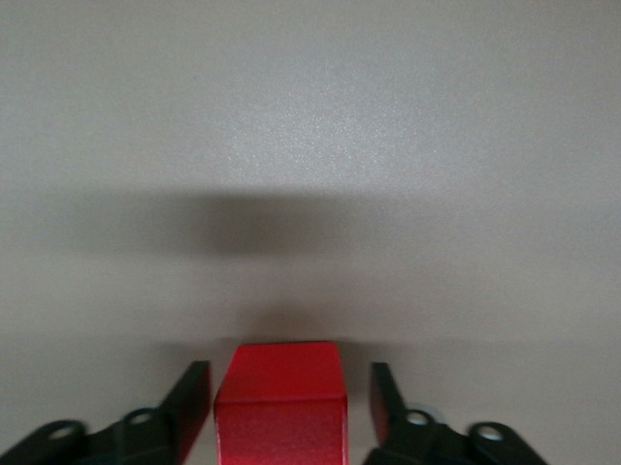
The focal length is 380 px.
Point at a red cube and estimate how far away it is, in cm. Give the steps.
Pixel: (281, 403)
Edge pixels: (214, 403), (346, 403)
Size in the image = 346 − 214 = 132 px
Actual size ≈ 4.9 cm
Distance from the camera = focal length × actual size ÷ size in the image = 380 × 4.9 ÷ 132 = 14.1 cm
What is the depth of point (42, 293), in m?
0.175
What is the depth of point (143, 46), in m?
0.161
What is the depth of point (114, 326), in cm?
17.9
